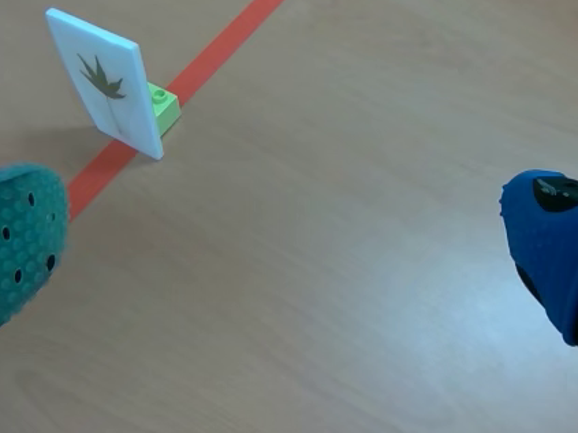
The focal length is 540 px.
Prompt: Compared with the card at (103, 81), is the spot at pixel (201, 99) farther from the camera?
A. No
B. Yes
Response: B

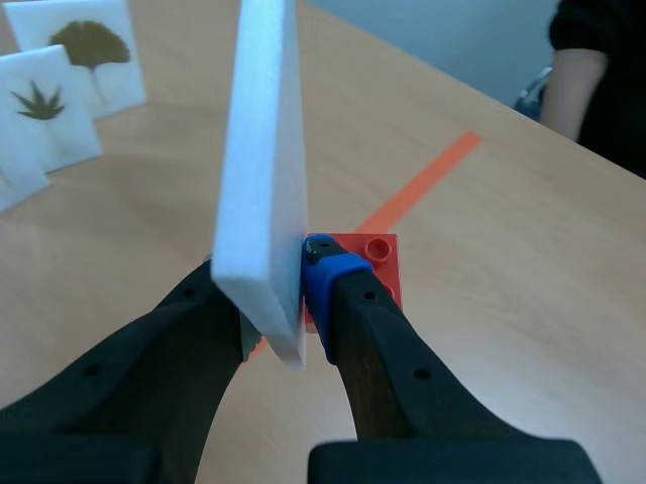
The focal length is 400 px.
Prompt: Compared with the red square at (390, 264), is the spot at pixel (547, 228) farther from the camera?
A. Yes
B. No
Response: A

